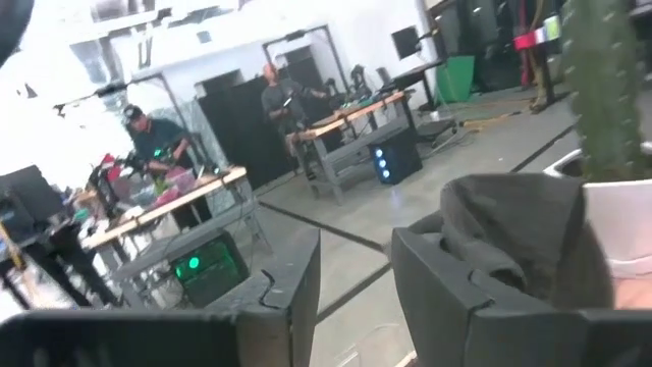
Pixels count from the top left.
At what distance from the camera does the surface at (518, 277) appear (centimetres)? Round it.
Somewhere near 28 centimetres.
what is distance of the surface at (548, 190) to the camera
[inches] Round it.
Roughly 14 inches.
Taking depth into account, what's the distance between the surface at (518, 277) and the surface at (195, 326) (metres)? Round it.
It comes to 0.30 metres.
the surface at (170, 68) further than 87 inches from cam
yes
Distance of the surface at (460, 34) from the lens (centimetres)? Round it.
I'd estimate 475 centimetres.
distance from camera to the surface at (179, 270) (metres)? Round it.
The depth is 2.51 metres.
